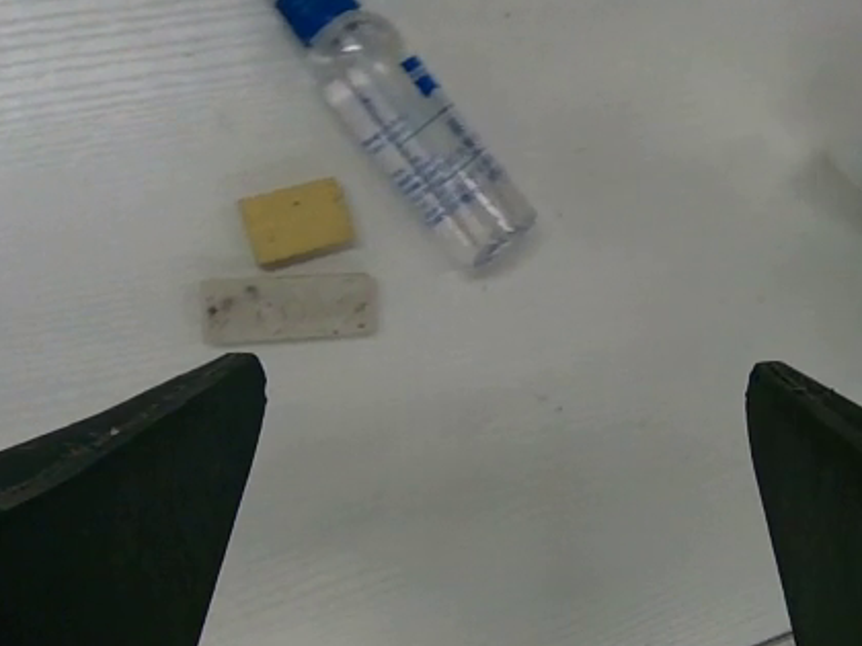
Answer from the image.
Q: how far sideways is the yellow-tan eraser at (302, 220) from the tool tip
(in cm) Just the number. Use signs: + is right.
A: -6.8
Q: how far to the grey eraser at (271, 306) from the fingertips
(in cm) Just the number.
A: 13.5
Q: Tell me the distance from the viewpoint to the yellow-tan eraser at (302, 220). (in cm) Just the number.
A: 26.0
